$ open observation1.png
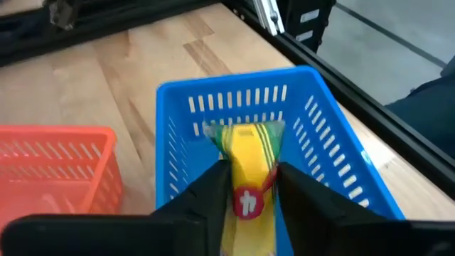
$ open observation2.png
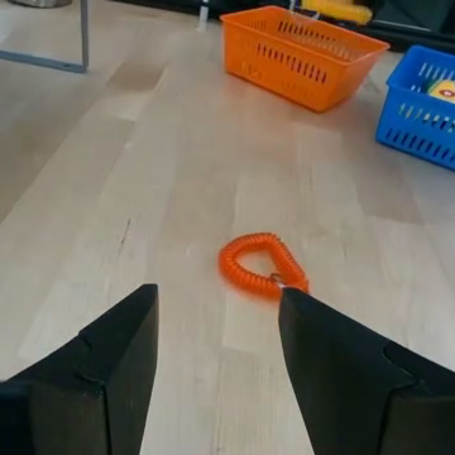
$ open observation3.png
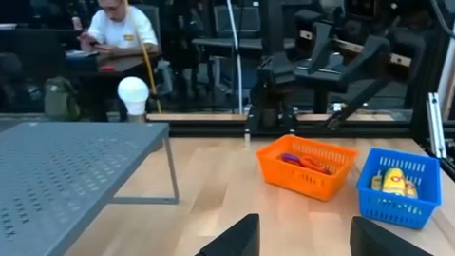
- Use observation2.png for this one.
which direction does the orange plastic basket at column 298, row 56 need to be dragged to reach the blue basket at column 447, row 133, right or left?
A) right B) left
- A) right
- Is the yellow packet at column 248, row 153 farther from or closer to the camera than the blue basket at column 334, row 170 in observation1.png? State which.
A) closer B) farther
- A) closer
